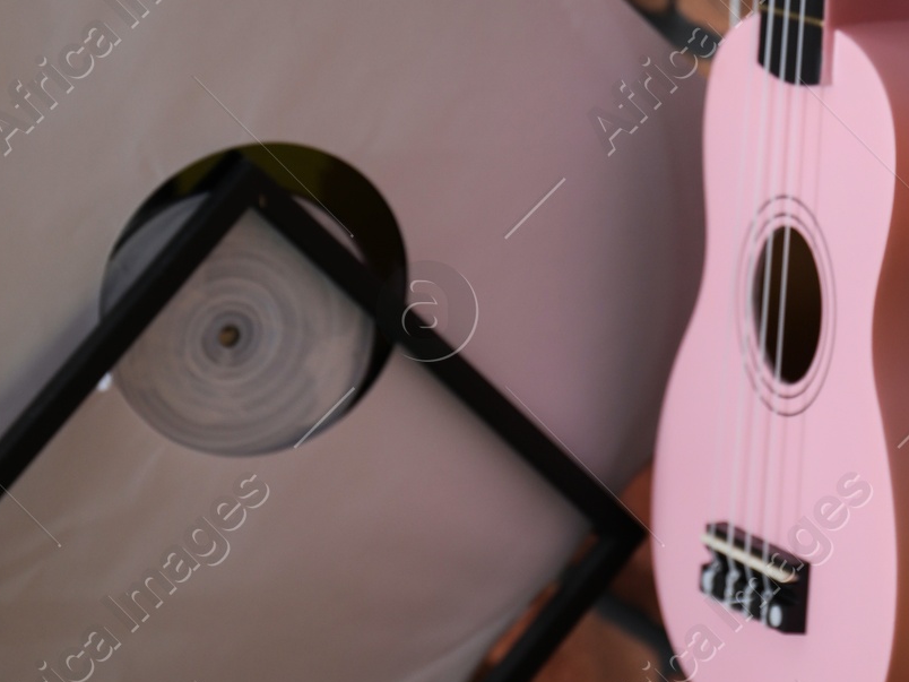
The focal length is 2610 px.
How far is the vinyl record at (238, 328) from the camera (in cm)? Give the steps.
Opposite edges: (103, 305), (358, 305)
Physical size: about 10.2 cm
Size in the image = 358 - 103 = 255 px
Depth = focal length * physical size / size in the image = 2610 * 10.2 / 255 = 104.4 cm
